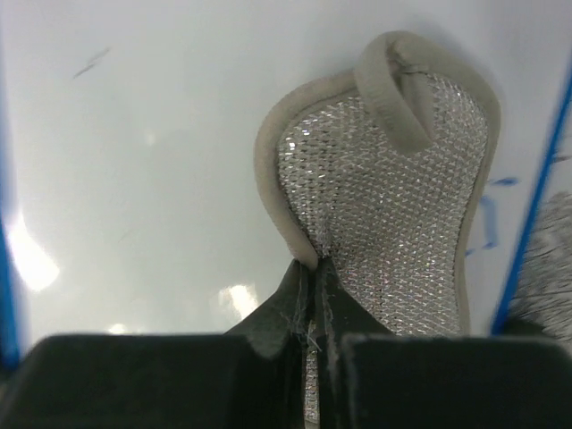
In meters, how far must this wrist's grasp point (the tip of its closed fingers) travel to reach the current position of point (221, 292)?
0.040

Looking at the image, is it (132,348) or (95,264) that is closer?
(132,348)

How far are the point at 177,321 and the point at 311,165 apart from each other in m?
0.084

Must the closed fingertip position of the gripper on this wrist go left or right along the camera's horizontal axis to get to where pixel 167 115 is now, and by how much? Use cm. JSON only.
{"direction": "left", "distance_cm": 5.0}

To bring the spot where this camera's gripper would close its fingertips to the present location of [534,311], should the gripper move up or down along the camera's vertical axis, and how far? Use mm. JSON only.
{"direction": "down", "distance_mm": 31}

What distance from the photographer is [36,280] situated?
0.145 m

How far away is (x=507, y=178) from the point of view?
0.538 ft

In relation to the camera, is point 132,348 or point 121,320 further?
point 121,320

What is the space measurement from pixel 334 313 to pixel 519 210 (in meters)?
0.126

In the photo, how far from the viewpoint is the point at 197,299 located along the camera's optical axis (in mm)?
157

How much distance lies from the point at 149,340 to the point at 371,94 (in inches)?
4.18

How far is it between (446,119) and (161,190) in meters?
0.104

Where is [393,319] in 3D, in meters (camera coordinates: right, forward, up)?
(0.043, 0.150, -0.042)

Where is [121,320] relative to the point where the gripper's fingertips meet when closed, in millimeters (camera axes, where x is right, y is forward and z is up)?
(-74, 5, -21)

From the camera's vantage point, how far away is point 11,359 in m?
0.152

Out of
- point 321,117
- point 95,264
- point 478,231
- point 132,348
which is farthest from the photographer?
point 478,231

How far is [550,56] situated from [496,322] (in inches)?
4.91

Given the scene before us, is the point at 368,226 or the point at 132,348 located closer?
the point at 132,348

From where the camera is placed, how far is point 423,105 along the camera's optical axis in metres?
0.127

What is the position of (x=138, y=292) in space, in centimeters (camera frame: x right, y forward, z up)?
(-5.6, 15.2, -3.0)

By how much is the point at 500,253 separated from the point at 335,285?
0.105 metres

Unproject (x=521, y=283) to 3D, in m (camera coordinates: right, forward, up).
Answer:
(0.124, 0.193, -0.036)

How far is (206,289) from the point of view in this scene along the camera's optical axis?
0.515 feet

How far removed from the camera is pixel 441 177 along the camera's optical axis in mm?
134

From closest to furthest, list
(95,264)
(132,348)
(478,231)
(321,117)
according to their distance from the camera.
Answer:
(132,348), (321,117), (95,264), (478,231)

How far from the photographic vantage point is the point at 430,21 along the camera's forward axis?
0.143 m

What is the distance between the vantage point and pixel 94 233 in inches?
5.60
